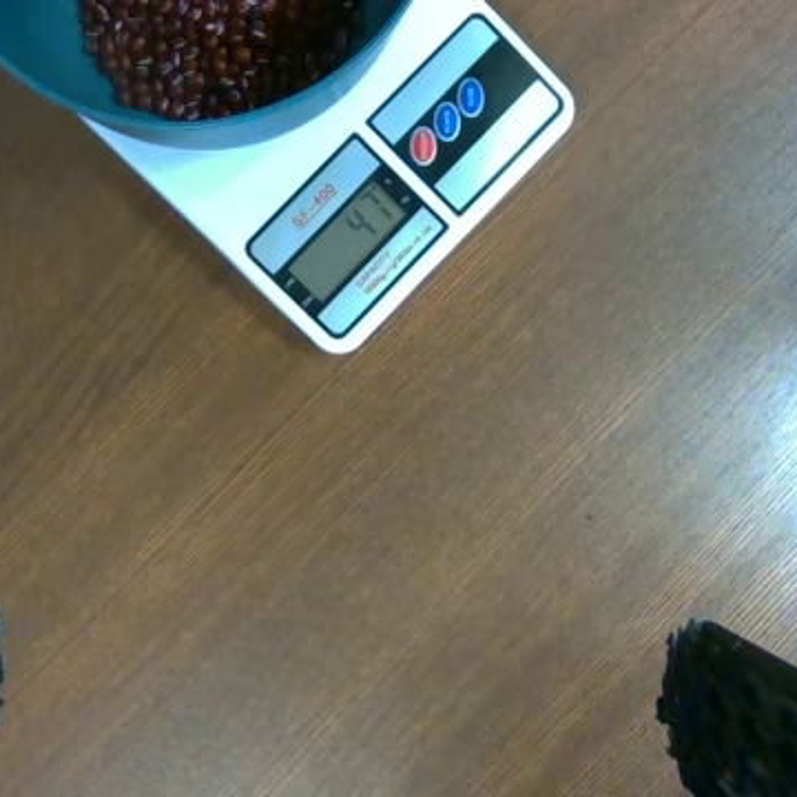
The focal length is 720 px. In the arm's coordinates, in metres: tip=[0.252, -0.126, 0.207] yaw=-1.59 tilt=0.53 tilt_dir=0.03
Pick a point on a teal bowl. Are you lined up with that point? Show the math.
Teal bowl: at (25, 32)
Spot straight below the gripper: (355, 513)
Gap right in the picture: about -0.117 m
Gap up in the picture: about 0.175 m
Picture right, in the arm's axes = (cos(yaw), sin(yaw)) = (cos(-1.59), sin(-1.59)) = (-0.019, -1.000)
Picture up, in the arm's axes = (-sin(yaw), cos(yaw)) = (1.000, -0.019)
Move = gap right * picture right + gap up * picture up = -0.117 * (-0.019, -1.000) + 0.175 * (1.000, -0.019) = (0.177, 0.114) m
New position = tip + move = (0.252, -0.126) + (0.177, 0.114) = (0.429, -0.012) m
Distance to move = sqrt(0.177^2 + 0.114^2) = 0.211 m
Lined up (within 0.02 m)? 0.211 >= 0.02, so no
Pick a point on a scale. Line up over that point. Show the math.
Scale: at (335, 209)
Spot straight below the gripper: (355, 513)
Gap right in the picture: about -0.008 m
Gap up in the picture: about 0.128 m
Picture right, in the arm's axes = (cos(yaw), sin(yaw)) = (cos(-1.59), sin(-1.59)) = (-0.019, -1.000)
Picture up, in the arm's axes = (-sin(yaw), cos(yaw)) = (1.000, -0.019)
Move = gap right * picture right + gap up * picture up = -0.008 * (-0.019, -1.000) + 0.128 * (1.000, -0.019) = (0.128, 0.006) m
New position = tip + move = (0.252, -0.126) + (0.128, 0.006) = (0.380, -0.120) m
Distance to move = sqrt(0.128^2 + 0.006^2) = 0.128 m
Lined up before the move (within 0.02 m)? 0.128 >= 0.02, so no
